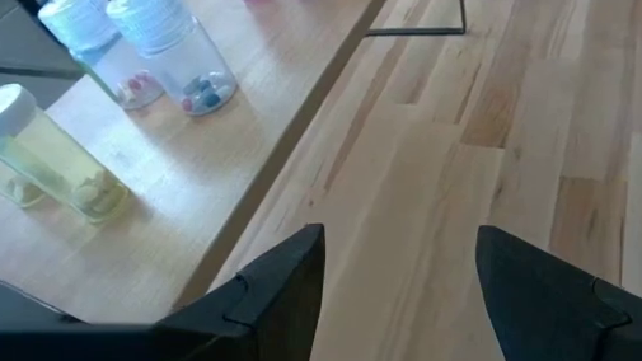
Is the horizontal gap from the white cap at pixel (0, 113) to the right edge bigger than half the image width?
A. no B. yes
B
The white cap at pixel (0, 113) would end up on which side, right or left, if the picture were turned through 180°?
A. left B. right
B
